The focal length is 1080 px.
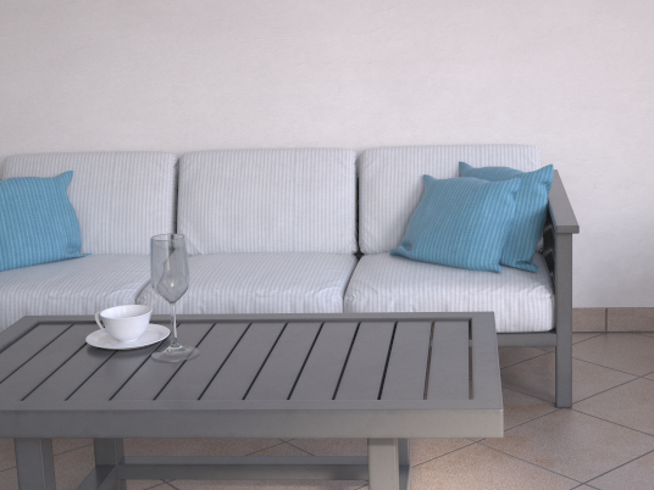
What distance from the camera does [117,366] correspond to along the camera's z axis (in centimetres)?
253

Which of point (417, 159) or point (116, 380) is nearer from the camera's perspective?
point (116, 380)

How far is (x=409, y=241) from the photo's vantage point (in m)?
3.69

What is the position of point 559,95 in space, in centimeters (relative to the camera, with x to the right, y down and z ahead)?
(87, -56, 399)

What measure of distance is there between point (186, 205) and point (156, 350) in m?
1.43

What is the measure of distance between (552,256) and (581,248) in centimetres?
25

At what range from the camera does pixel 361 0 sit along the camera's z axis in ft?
13.2

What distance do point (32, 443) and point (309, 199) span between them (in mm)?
1747

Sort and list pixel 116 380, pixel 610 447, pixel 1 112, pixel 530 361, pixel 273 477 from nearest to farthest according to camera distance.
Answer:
pixel 116 380, pixel 273 477, pixel 610 447, pixel 530 361, pixel 1 112

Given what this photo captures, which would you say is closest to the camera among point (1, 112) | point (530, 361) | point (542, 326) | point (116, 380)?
point (116, 380)

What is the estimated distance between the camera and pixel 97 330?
276 cm

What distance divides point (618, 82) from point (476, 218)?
2.94ft

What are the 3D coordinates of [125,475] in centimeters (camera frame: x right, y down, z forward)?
(-52, 60, 288)

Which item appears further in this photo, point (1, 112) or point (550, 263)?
point (1, 112)

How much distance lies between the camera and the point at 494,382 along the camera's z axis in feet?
7.49

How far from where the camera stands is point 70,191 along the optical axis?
4.04 metres

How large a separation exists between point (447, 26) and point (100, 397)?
222 centimetres

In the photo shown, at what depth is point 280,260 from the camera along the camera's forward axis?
12.3ft

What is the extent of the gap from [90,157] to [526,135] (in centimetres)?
163

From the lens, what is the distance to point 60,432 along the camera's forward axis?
2251mm

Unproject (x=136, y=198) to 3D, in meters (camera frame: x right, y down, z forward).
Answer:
(-0.70, -0.17, 4.01)

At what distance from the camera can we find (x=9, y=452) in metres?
3.28
